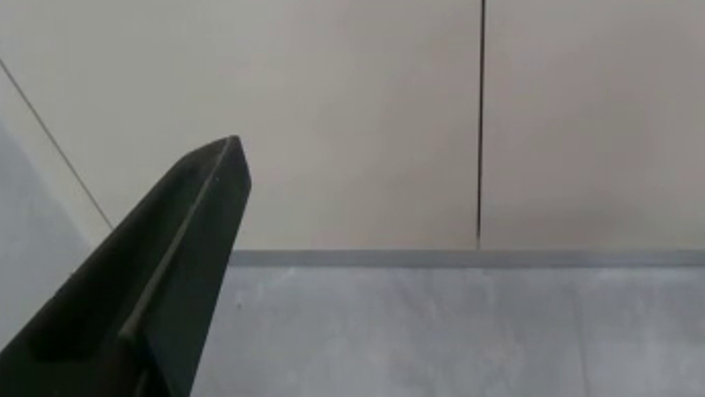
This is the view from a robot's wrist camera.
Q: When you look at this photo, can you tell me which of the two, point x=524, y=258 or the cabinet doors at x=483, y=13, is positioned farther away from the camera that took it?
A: point x=524, y=258
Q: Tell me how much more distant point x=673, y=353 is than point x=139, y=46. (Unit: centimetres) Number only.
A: 17.9
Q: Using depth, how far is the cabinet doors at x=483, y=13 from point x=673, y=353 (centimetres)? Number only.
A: 46.0
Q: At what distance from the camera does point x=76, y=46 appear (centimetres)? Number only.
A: 52.3
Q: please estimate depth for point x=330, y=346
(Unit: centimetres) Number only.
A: 74.8
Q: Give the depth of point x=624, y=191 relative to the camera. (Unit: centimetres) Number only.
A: 60.6
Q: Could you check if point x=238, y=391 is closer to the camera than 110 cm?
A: Yes.
